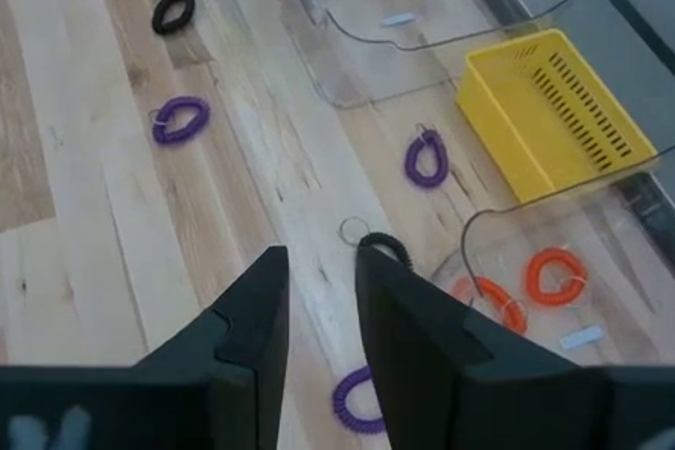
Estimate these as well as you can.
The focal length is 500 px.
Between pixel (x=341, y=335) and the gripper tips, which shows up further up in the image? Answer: The gripper tips
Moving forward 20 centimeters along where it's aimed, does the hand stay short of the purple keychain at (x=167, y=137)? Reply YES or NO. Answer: YES
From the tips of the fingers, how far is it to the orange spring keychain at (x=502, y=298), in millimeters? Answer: 347 millimeters
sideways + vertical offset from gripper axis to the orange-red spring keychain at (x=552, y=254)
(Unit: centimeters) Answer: Right 22.5 centimeters, down 15.2 centimeters
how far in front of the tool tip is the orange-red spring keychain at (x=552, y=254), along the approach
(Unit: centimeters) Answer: 27.6 centimeters
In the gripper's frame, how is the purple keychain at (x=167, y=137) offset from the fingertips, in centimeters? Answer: Left 10.7 centimeters, down 6.4 centimeters, forward 32.7 centimeters
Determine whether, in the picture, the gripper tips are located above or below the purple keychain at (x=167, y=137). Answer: Below
